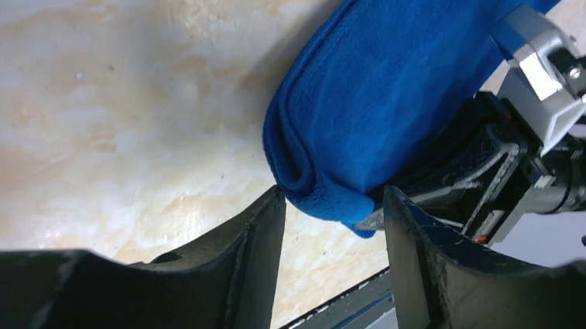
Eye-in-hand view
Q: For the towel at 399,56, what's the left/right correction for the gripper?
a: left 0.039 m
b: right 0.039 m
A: b: right 0.039 m
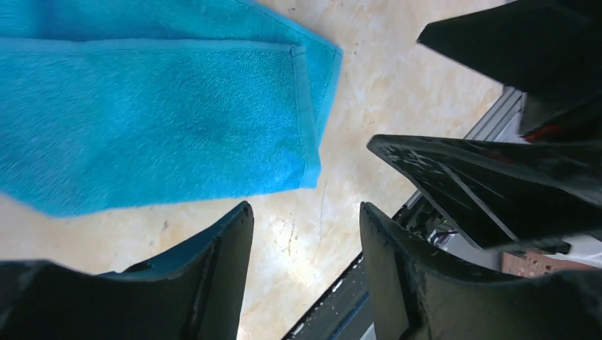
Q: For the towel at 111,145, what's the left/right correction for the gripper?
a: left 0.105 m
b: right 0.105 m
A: a: left 0.105 m
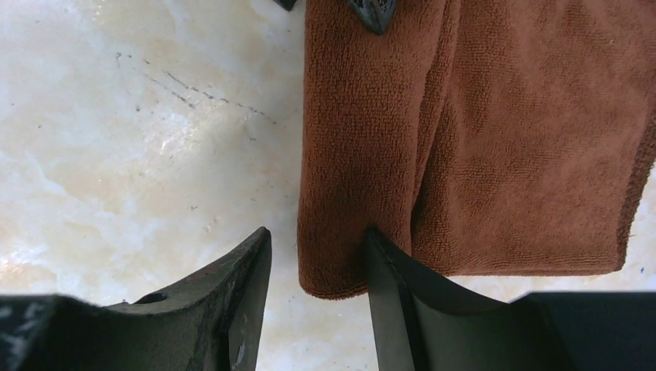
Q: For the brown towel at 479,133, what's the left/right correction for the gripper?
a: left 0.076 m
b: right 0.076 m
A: b: right 0.076 m
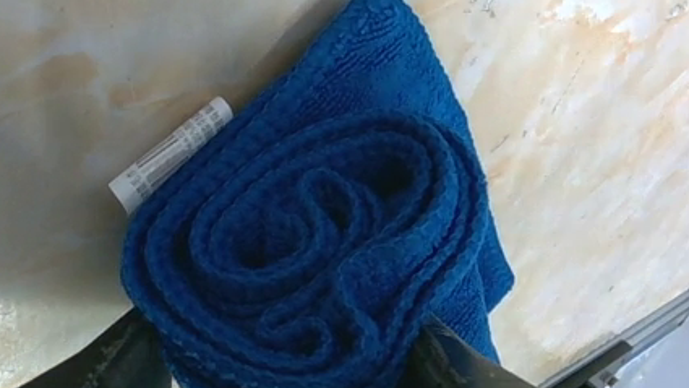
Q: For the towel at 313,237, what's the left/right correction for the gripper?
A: Right 0.007 m.
